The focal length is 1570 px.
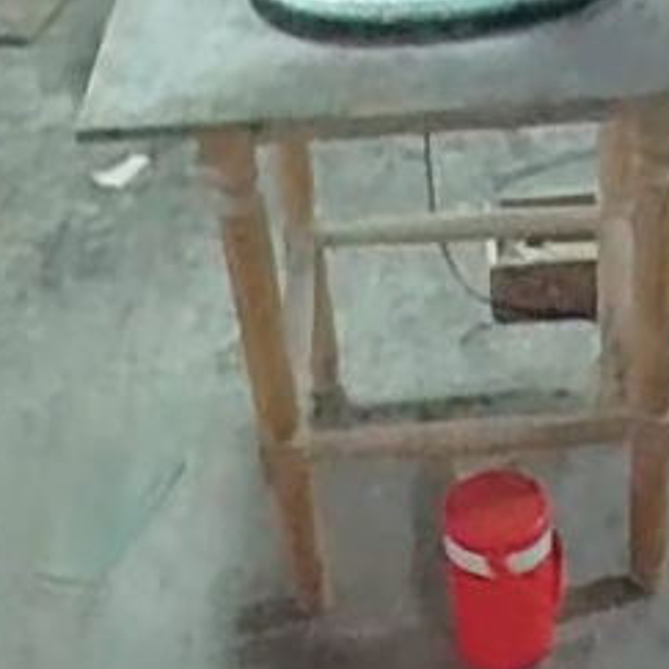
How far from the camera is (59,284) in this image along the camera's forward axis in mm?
2644

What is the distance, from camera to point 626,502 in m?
1.741

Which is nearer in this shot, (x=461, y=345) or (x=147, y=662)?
(x=147, y=662)

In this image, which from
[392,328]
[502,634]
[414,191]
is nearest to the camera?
[502,634]

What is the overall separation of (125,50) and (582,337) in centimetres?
84.2

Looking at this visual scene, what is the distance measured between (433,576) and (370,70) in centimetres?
59.2

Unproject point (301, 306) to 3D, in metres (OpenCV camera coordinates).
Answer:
(-0.042, -0.036, 2.065)

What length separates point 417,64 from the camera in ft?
4.560

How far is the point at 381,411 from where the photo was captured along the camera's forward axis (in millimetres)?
2132

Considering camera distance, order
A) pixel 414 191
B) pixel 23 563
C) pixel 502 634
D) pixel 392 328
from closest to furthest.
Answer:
1. pixel 502 634
2. pixel 23 563
3. pixel 392 328
4. pixel 414 191

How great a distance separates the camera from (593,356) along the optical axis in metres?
2.053

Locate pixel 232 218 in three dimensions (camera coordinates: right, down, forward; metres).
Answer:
(-0.095, -0.109, 1.504)

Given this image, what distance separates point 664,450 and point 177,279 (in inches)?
50.62

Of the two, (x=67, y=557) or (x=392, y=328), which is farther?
(x=392, y=328)

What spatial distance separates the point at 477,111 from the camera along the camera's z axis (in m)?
1.317

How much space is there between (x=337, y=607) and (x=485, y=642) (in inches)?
7.48

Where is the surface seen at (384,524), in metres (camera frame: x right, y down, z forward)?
(0.054, 0.207, 1.704)

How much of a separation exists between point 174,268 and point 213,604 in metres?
1.053

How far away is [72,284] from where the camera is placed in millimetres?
2613

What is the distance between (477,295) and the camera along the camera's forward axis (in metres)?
2.228

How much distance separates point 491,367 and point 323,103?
0.812 metres

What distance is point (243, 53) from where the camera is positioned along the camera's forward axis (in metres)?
1.426
